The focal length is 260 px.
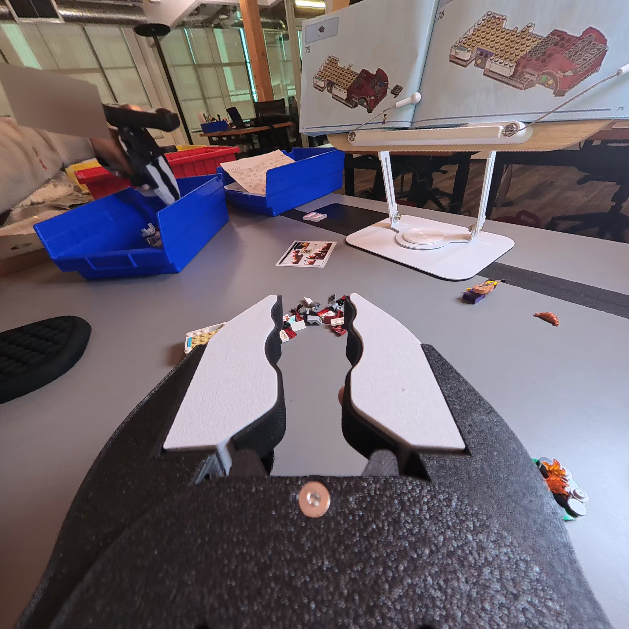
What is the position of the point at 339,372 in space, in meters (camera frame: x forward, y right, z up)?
(0.246, 0.023, -0.055)

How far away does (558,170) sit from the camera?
124.50 inches

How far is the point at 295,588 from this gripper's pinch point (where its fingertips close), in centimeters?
11.6

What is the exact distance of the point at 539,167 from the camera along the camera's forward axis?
3319mm

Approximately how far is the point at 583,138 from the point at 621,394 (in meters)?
0.225

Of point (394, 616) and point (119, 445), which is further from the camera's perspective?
point (119, 445)

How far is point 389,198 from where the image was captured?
44.9 centimetres

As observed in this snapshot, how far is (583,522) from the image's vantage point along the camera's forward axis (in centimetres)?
14.6

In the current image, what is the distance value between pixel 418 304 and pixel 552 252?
8.99 inches

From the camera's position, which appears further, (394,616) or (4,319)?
(4,319)

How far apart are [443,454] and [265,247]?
0.480 m

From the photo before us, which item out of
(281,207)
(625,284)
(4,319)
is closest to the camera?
(625,284)

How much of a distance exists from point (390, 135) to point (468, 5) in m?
0.118

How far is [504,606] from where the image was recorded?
0.038 meters

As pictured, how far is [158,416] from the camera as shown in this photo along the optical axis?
0.069 meters

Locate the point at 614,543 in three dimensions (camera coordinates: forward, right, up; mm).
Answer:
(138, 157, -120)

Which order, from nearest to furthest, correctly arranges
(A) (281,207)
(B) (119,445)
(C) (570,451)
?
(B) (119,445) < (C) (570,451) < (A) (281,207)

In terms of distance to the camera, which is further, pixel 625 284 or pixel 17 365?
pixel 625 284

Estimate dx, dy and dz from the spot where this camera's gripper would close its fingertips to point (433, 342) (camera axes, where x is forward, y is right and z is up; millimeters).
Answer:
(120, 120, -36)

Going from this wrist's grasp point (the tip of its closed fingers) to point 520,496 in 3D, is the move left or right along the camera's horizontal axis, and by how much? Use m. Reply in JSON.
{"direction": "right", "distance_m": 0.042}

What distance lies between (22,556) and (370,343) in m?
0.253

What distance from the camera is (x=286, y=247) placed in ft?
1.595

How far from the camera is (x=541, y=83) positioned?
0.782 ft

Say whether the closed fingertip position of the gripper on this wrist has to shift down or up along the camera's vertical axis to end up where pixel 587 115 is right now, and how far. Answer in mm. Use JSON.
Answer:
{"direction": "up", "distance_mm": 163}

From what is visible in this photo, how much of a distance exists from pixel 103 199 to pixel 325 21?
49.4 centimetres

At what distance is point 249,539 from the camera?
0.045 meters

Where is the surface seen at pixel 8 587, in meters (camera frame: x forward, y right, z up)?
(0.152, -0.176, -0.157)
